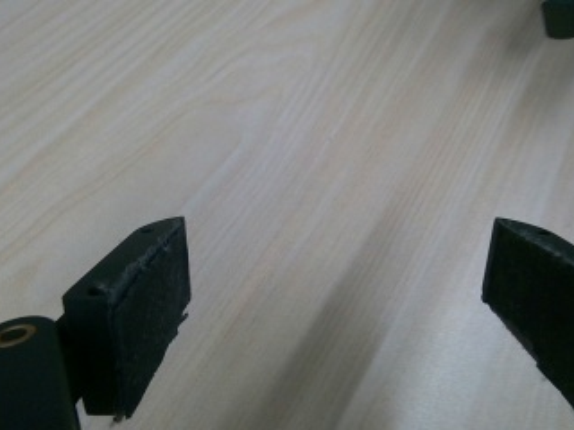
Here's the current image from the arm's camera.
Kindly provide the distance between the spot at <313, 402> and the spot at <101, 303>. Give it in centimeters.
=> 8.7 cm
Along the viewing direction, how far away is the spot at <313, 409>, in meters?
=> 0.126 m
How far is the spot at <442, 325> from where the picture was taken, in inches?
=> 5.4 in
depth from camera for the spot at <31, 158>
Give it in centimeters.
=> 15.7 cm
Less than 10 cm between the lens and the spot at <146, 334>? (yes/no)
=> Yes
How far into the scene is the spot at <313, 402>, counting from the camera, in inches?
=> 5.0 in
